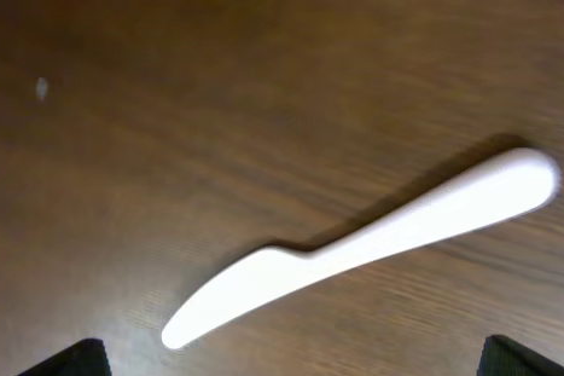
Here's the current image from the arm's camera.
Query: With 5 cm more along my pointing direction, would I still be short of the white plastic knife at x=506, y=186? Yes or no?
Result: yes
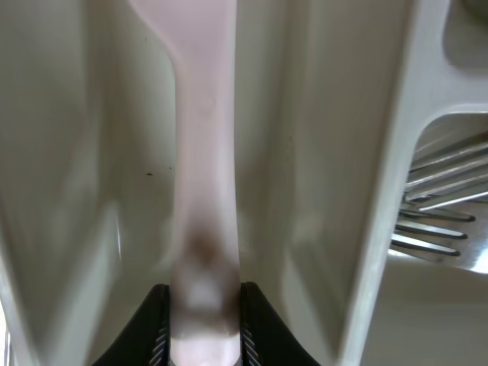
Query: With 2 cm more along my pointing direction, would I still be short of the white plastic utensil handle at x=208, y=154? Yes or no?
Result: no
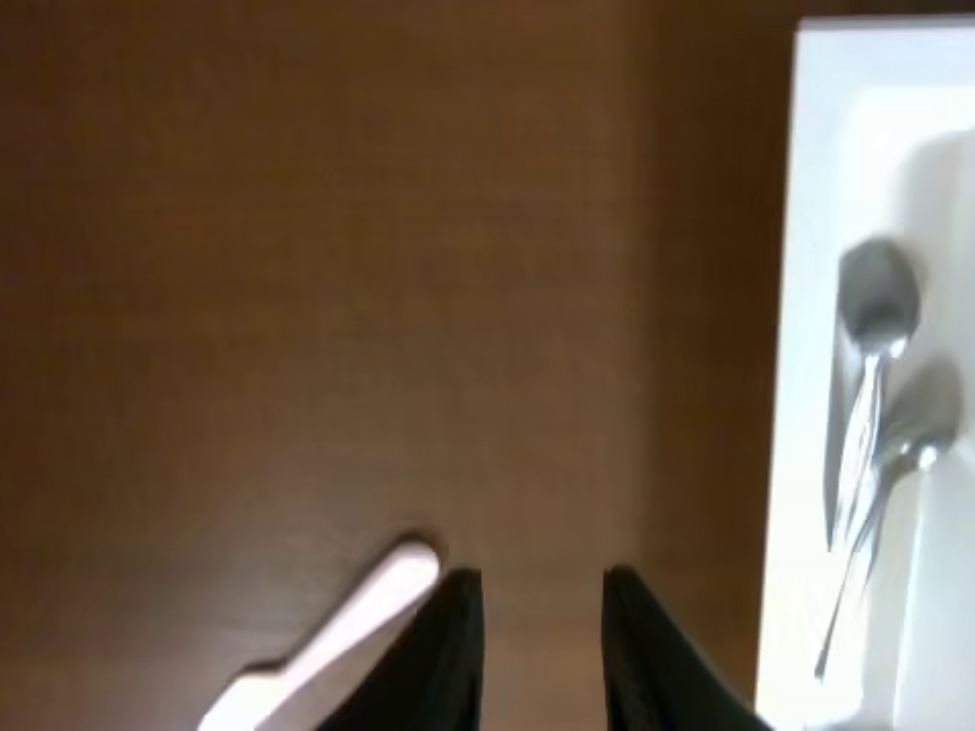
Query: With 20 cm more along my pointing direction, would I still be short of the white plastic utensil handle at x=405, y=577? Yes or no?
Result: no
